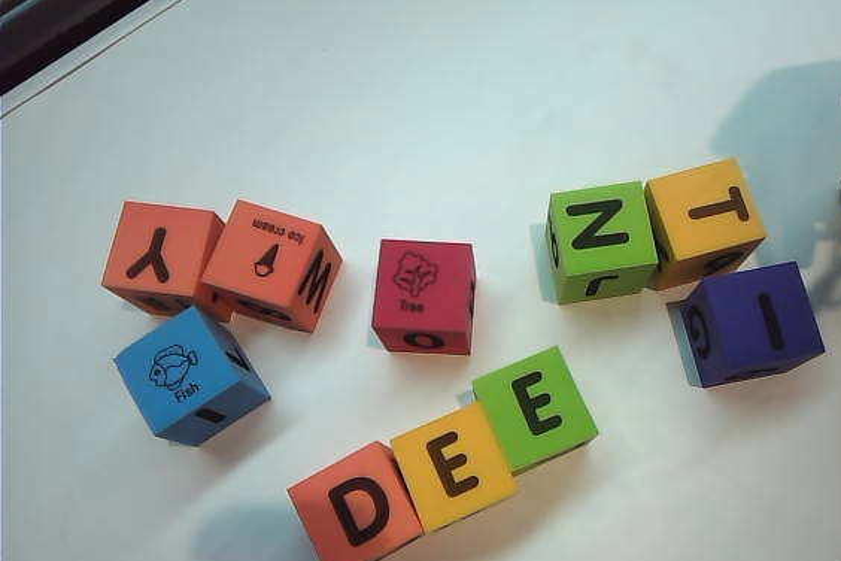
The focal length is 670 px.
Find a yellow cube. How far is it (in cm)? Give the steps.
Pixel: (452, 463)
Edge pixels: (407, 487), (500, 446)
Apparent size = √((500 - 407)² + (487 - 446)²) = 102 px
Real size ≈ 5.0 cm
Distance = focal length × real size / apparent size = 670 × 5.0 / 102 = 32.8 cm
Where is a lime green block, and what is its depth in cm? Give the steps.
Pixel: (539, 412)
Edge pixels: (514, 364), (556, 453)
Apparent size = √((556 - 514)² + (453 - 364)²) = 98 px
Real size ≈ 5.0 cm
Distance = focal length × real size / apparent size = 670 × 5.0 / 98 = 34.2 cm
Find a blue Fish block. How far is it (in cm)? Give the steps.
Pixel: (190, 378)
Edge pixels: (157, 329), (222, 429)
Apparent size = √((222 - 157)² + (429 - 329)²) = 119 px
Real size ≈ 6.6 cm
Distance = focal length × real size / apparent size = 670 × 6.6 / 119 = 37.2 cm
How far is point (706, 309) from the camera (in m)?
0.366
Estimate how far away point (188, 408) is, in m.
0.347
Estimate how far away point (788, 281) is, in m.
0.359
